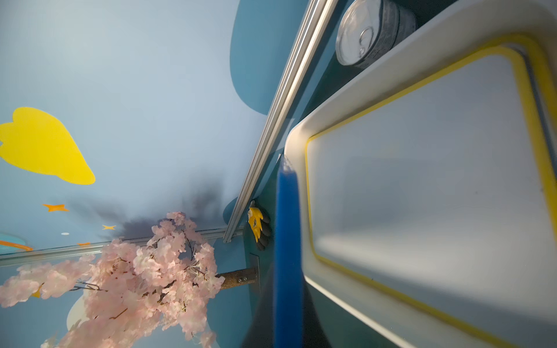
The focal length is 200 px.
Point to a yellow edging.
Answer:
(531, 116)

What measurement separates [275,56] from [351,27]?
0.537ft

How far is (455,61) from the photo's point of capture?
0.602ft

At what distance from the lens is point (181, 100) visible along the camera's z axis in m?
0.401

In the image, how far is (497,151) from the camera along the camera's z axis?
0.157m

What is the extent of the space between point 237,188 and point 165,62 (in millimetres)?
451

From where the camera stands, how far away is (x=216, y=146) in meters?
0.530

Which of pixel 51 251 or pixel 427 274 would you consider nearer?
pixel 427 274

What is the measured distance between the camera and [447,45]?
17.6 cm

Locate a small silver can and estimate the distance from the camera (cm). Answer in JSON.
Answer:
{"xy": [370, 32], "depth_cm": 21.8}

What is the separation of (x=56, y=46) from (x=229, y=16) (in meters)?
0.259

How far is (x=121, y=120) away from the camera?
1.330ft

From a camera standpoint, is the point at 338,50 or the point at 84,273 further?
the point at 84,273

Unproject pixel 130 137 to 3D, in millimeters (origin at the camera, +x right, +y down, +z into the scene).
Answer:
(-337, -58, 445)

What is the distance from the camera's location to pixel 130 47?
309mm

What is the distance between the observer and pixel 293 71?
34.4cm

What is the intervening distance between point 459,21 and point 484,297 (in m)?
0.213

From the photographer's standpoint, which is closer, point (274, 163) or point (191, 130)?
point (191, 130)

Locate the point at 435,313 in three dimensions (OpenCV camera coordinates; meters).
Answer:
(0.155, 0.136, 0.193)
